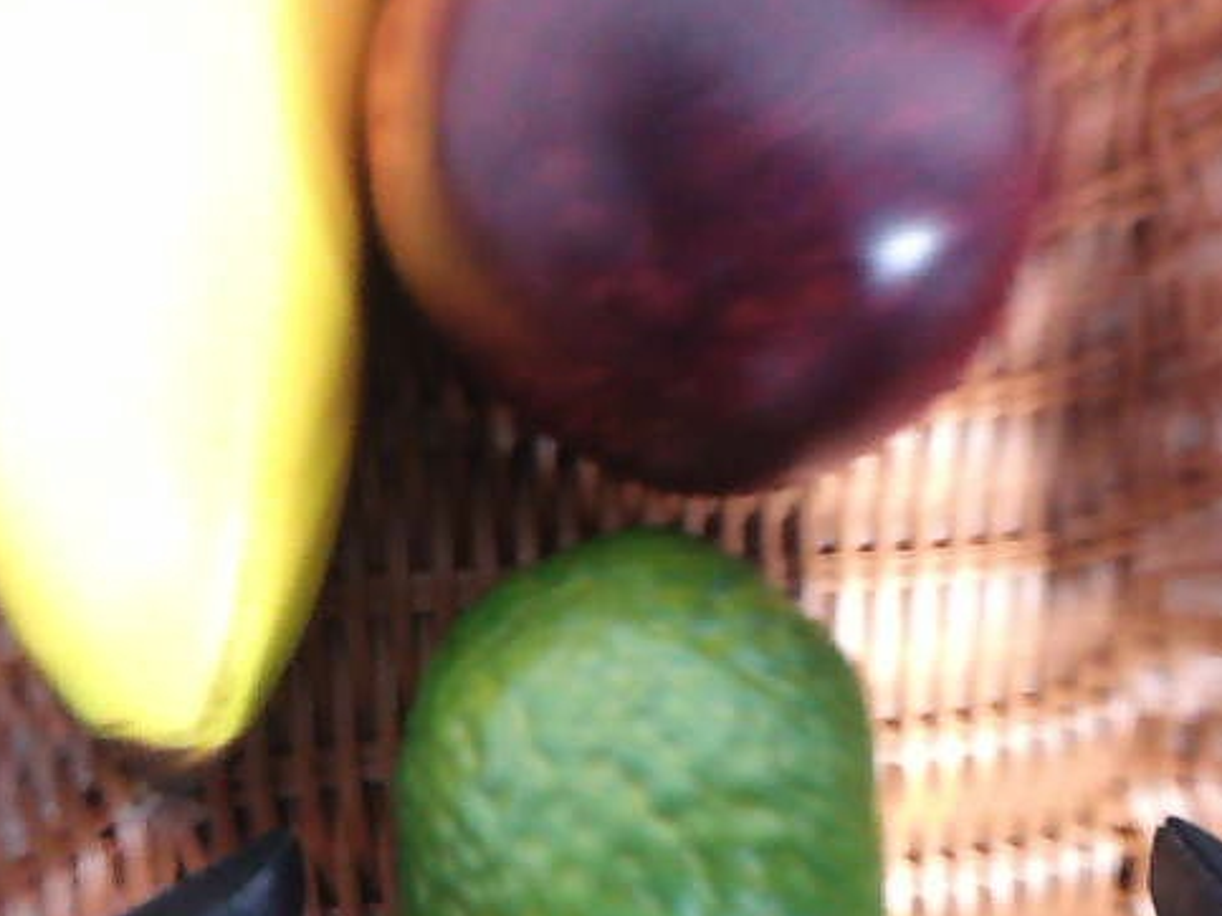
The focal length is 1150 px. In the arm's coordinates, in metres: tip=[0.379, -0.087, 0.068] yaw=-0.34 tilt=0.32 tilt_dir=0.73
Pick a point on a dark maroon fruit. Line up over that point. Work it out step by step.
Dark maroon fruit: pixel (714, 198)
Spot straight below the gripper: (741, 856)
Gap right in the picture: about -0.006 m
Gap up in the picture: about 0.063 m
Picture right, in the arm's axes = (cos(yaw), sin(yaw)) = (cos(-0.34), sin(-0.34)) = (0.943, -0.333)
Picture up, in the arm's axes = (-sin(yaw), cos(yaw)) = (0.333, 0.943)
Move = gap right * picture right + gap up * picture up = -0.006 * (0.943, -0.333) + 0.063 * (0.333, 0.943) = (0.015, 0.061) m
Goal = tip + move = (0.379, -0.087) + (0.015, 0.061) = (0.394, -0.026) m
Length of the move = sqrt(0.015^2 + 0.061^2) = 0.063 m
Lined up before moving (within 0.02 m)? 0.063 >= 0.02, so no
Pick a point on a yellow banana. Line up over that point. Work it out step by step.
Yellow banana: pixel (145, 352)
Spot straight below the gripper: (741, 856)
Gap right in the picture: about -0.056 m
Gap up in the picture: about 0.052 m
Picture right, in the arm's axes = (cos(yaw), sin(yaw)) = (cos(-0.34), sin(-0.34)) = (0.943, -0.333)
Picture up, in the arm's axes = (-sin(yaw), cos(yaw)) = (0.333, 0.943)
Move = gap right * picture right + gap up * picture up = -0.056 * (0.943, -0.333) + 0.052 * (0.333, 0.943) = (-0.035, 0.068) m
Goal = tip + move = (0.379, -0.087) + (-0.035, 0.068) = (0.344, -0.019) m
Length of the move = sqrt((-0.035)^2 + 0.068^2) = 0.076 m
Lined up before moving (within 0.02 m)? 0.076 >= 0.02, so no
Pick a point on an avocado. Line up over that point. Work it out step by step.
Avocado: pixel (636, 884)
Spot straight below the gripper: (741, 856)
Gap right in the picture: about -0.012 m
Gap up in the picture: about 0.005 m, after correcting for the viewing angle (in raw pixels, the point is below the landing spot)
Picture right, in the arm's axes = (cos(yaw), sin(yaw)) = (cos(-0.34), sin(-0.34)) = (0.943, -0.333)
Picture up, in the arm's axes = (-sin(yaw), cos(yaw)) = (0.333, 0.943)
Move = gap right * picture right + gap up * picture up = -0.012 * (0.943, -0.333) + 0.005 * (0.333, 0.943) = (-0.010, 0.009) m
Goal = tip + move = (0.379, -0.087) + (-0.010, 0.009) = (0.369, -0.078) m
Length of the move = sqrt((-0.010)^2 + 0.009^2) = 0.013 m
Lined up before moving (within 0.02 m)? 0.013 < 0.02, so yes
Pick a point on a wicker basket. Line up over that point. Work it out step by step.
Wicker basket: pixel (1218, 479)
Spot straight below the gripper: (741, 856)
Gap right in the picture: about 0.066 m
Gap up in the picture: about 0.040 m
Picture right, in the arm's axes = (cos(yaw), sin(yaw)) = (cos(-0.34), sin(-0.34)) = (0.943, -0.333)
Picture up, in the arm's axes = (-sin(yaw), cos(yaw)) = (0.333, 0.943)
Move = gap right * picture right + gap up * picture up = 0.066 * (0.943, -0.333) + 0.040 * (0.333, 0.943) = (0.076, 0.016) m
Goal = tip + move = (0.379, -0.087) + (0.076, 0.016) = (0.455, -0.071) m
Length of the move = sqrt(0.076^2 + 0.016^2) = 0.078 m
Lined up before moving (within 0.02 m)? 0.078 >= 0.02, so no
